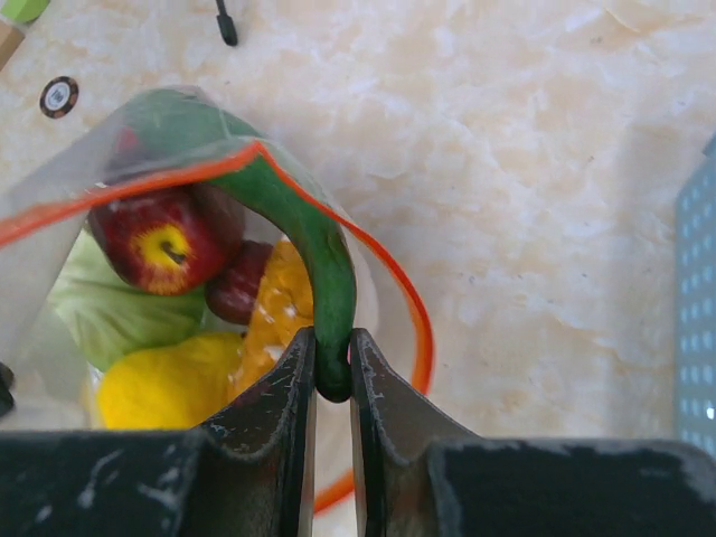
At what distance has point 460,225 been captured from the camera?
0.305 metres

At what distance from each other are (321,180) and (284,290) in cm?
12.5

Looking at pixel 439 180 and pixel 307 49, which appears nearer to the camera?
pixel 439 180

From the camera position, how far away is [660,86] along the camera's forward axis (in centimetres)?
29.2

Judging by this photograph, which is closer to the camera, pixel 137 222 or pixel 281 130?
pixel 137 222

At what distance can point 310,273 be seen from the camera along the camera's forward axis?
0.465 ft

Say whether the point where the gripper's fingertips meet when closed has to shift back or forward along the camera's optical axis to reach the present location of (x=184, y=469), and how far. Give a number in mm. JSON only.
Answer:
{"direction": "back", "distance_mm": 118}

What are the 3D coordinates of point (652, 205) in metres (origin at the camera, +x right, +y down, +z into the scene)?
(0.169, -0.036, 0.279)

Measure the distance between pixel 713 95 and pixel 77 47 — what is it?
19.39 inches

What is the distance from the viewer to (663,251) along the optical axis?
0.893 feet

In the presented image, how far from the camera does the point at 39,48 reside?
441mm

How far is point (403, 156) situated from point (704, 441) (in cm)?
22.4

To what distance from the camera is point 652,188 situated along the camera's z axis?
28.1 cm

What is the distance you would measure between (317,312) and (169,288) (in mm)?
120

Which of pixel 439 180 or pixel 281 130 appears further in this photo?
pixel 281 130

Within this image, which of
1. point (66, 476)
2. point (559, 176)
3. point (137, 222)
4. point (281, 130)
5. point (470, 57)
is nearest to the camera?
point (66, 476)

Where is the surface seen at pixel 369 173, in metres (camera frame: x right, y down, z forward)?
(0.008, -0.064, 0.328)

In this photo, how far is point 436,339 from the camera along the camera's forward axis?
29.4 centimetres

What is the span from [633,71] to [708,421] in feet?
0.690

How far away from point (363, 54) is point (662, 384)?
28.4 cm

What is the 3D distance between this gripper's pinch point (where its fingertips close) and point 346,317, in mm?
16

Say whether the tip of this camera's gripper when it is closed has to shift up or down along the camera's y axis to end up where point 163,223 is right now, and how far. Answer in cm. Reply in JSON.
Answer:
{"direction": "up", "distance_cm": 4.2}

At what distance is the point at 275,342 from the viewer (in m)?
0.232

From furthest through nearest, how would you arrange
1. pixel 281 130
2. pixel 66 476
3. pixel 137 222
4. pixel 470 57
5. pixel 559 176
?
pixel 281 130
pixel 470 57
pixel 559 176
pixel 137 222
pixel 66 476

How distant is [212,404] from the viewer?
0.242m

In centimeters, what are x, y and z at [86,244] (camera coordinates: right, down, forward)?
(-14.7, -1.3, 25.8)

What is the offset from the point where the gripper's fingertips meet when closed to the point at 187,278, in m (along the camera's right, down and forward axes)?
(-0.074, -0.017, 0.079)
